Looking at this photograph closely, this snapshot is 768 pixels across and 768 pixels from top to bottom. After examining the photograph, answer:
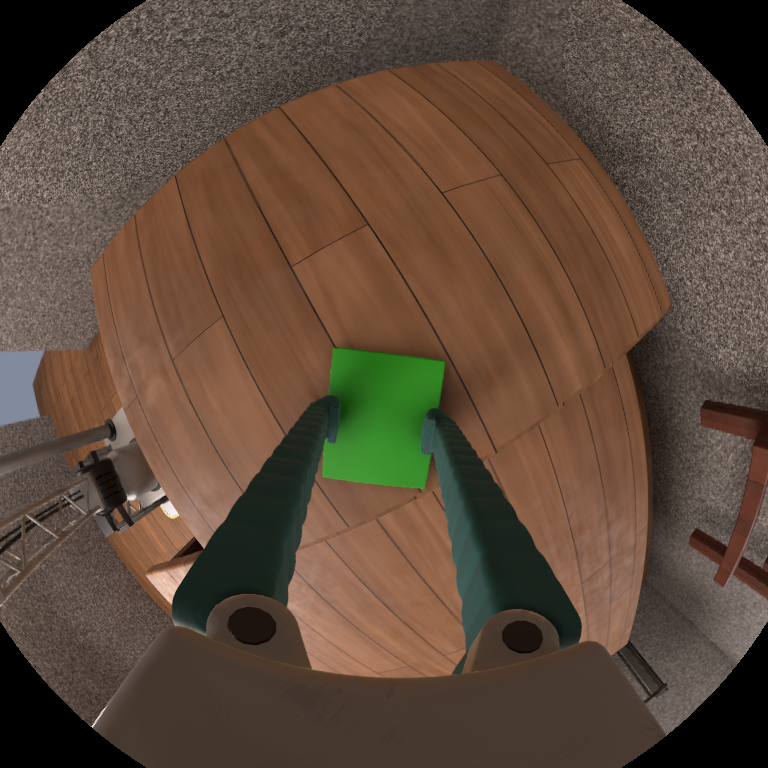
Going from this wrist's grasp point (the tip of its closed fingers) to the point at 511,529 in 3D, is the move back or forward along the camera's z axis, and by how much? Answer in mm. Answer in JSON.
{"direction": "back", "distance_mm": 218}

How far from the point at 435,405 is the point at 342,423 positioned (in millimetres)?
110

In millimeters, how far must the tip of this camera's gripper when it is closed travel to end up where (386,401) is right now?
27

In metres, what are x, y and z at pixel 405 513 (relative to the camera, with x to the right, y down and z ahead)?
(0.037, 0.225, 0.435)

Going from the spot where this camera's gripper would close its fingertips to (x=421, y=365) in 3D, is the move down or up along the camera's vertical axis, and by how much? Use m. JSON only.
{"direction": "up", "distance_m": 0.066}

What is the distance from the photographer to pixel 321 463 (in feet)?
1.06

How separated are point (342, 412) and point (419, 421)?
0.09 meters

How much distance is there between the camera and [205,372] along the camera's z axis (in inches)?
12.26

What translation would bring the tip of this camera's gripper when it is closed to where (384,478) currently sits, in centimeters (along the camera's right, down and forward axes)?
(0.4, 7.0, 1.7)

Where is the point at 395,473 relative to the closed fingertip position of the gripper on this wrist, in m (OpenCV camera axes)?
(0.017, 0.064, 0.017)

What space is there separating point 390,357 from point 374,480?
14.9 cm

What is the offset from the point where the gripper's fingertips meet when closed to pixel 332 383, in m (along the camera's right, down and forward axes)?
(-0.056, -0.045, 0.007)

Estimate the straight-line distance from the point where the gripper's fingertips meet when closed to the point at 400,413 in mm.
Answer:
27

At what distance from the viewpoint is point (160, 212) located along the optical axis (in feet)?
0.94

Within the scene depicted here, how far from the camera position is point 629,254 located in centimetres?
29.8

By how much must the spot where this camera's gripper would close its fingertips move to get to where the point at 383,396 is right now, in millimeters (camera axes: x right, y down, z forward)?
(2, -30, 8)

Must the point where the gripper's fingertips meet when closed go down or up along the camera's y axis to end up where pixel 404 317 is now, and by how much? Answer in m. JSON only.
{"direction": "up", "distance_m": 0.122}

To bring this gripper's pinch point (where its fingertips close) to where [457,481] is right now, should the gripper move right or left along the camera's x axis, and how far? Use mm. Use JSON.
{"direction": "right", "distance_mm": 42}

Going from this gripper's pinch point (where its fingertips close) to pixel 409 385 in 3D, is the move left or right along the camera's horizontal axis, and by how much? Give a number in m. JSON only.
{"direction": "right", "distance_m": 0.032}

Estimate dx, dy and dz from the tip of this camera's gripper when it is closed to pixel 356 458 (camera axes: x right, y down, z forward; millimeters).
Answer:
(-30, 44, 15)
